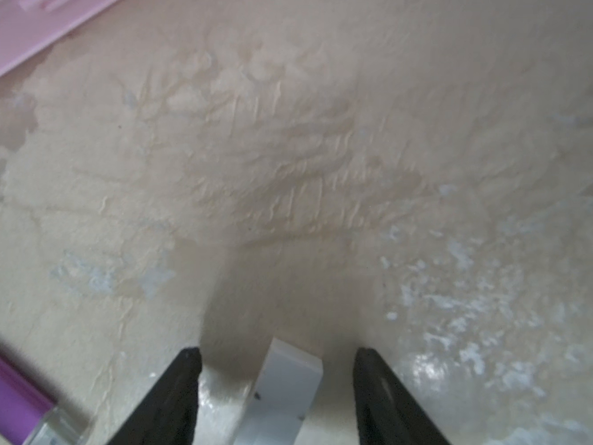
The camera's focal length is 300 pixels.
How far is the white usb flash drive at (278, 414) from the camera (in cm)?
9.5
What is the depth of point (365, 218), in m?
0.096
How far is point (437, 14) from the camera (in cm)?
9.1
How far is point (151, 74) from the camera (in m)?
0.100
